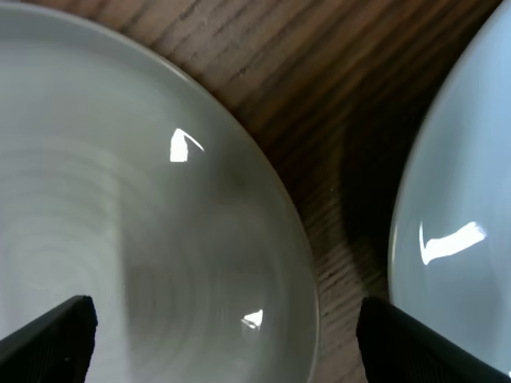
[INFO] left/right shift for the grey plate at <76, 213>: Left by 2.0 in
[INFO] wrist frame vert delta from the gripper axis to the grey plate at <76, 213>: Up by 0.6 in
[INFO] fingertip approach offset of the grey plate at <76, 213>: 1.3 in
